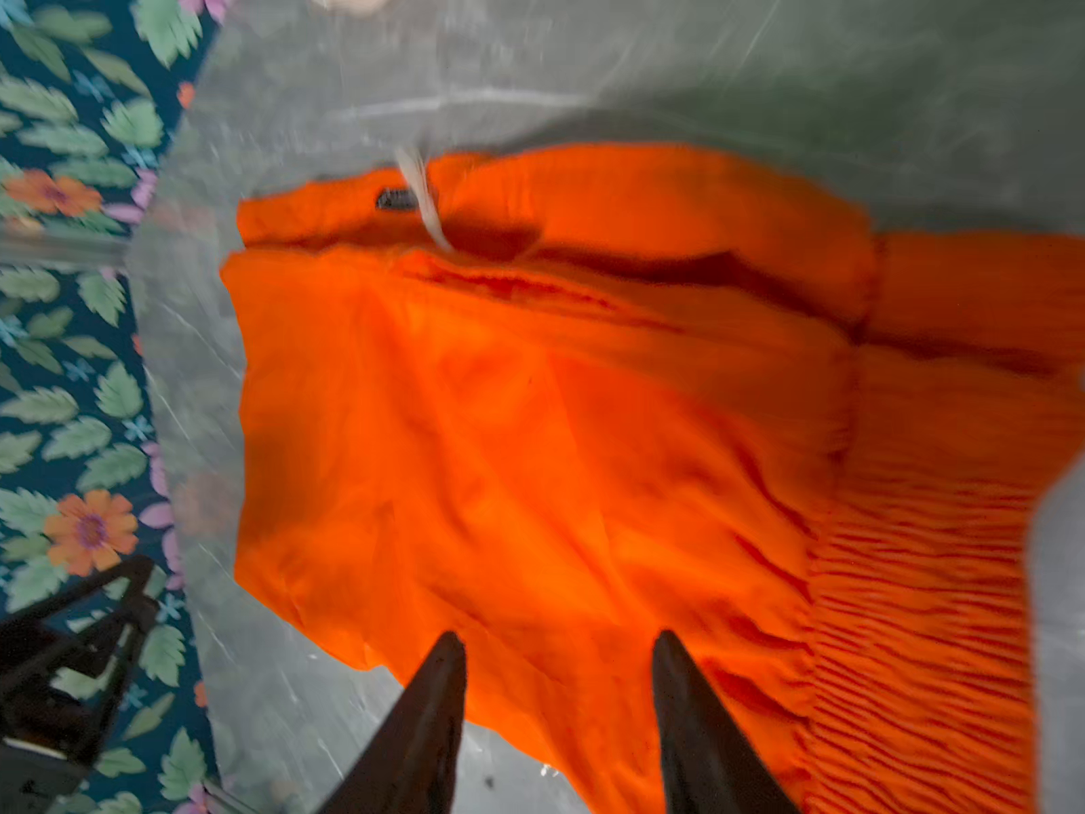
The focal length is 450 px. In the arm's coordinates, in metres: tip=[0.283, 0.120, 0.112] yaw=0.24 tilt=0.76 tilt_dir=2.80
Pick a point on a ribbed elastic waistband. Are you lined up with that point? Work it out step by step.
Ribbed elastic waistband: pixel (928, 564)
Where the gripper would land if it went straight down: (682, 541)
Offset right in the picture: about 0.062 m
Offset up in the picture: about 0.006 m, after correcting for the viewing angle (in raw pixels, the point is below the landing spot)
Picture right, in the arm's axes = (cos(yaw), sin(yaw)) = (cos(0.24), sin(0.24)) = (0.971, 0.238)
Picture up, in the arm's axes = (-sin(yaw), cos(yaw)) = (-0.238, 0.971)
Move = offset right * picture right + offset up * picture up = 0.062 * (0.971, 0.238) + 0.006 * (-0.238, 0.971) = (0.059, 0.021) m
New position = tip + move = (0.283, 0.120) + (0.059, 0.021) = (0.342, 0.141) m
Length of the move = sqrt(0.059^2 + 0.021^2) = 0.063 m
Lined up (within 0.02 m)? 0.063 >= 0.02, so no
